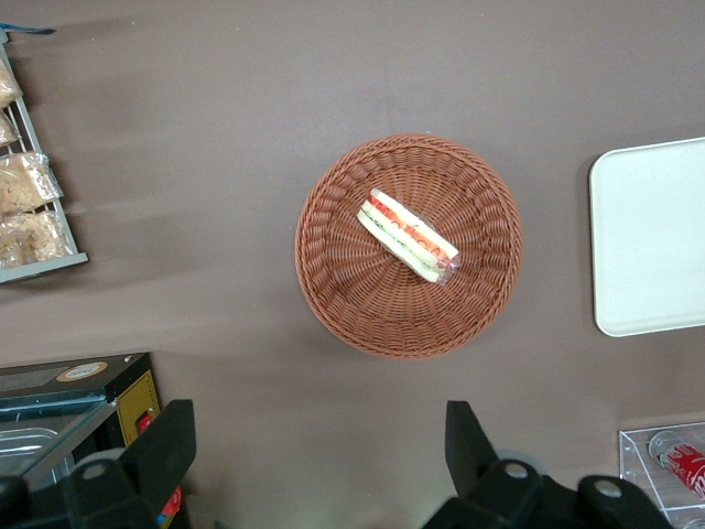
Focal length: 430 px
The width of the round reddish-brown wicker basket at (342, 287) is 29 cm.
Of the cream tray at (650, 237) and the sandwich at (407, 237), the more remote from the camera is the cream tray.
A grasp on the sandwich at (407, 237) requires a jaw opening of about 5 cm.
